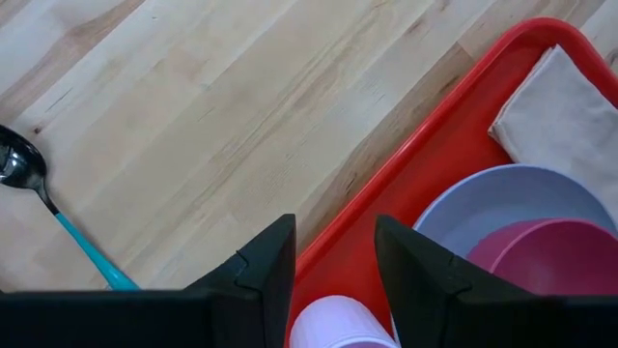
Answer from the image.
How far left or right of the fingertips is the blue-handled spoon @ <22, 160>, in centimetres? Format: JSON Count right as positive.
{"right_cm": -23.9}
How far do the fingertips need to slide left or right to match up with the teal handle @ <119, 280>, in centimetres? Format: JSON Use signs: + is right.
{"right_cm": -17.8}
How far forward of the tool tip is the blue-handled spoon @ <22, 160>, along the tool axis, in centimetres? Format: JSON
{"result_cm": 13.7}
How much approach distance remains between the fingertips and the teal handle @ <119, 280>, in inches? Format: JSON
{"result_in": 5.0}
